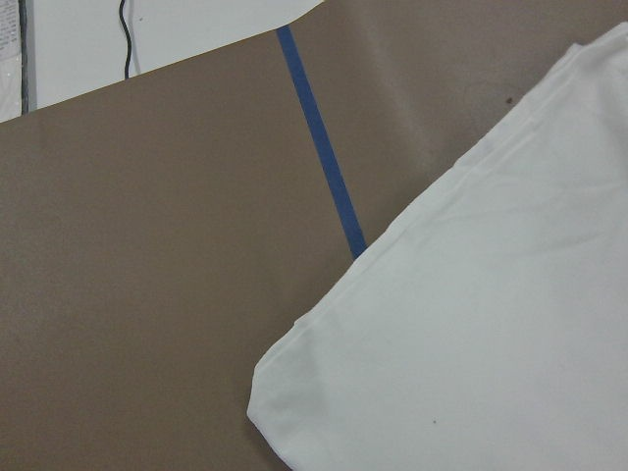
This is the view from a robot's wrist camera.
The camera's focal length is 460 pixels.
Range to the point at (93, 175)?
318 millimetres
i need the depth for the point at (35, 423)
271 millimetres
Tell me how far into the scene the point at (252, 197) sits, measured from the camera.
297 millimetres
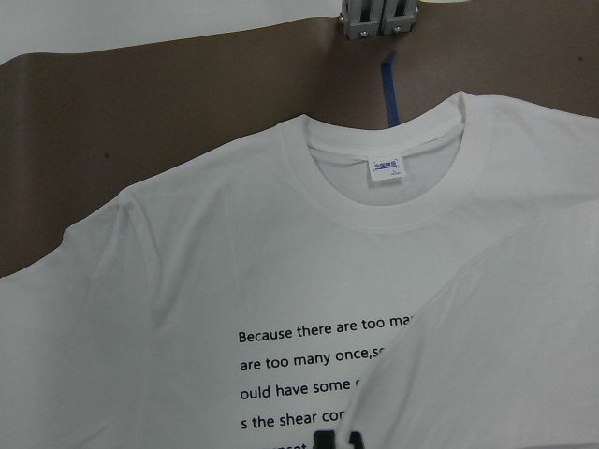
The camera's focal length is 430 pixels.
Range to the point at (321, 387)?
355 millimetres
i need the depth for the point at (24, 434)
360 millimetres
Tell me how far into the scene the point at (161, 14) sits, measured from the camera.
454 millimetres
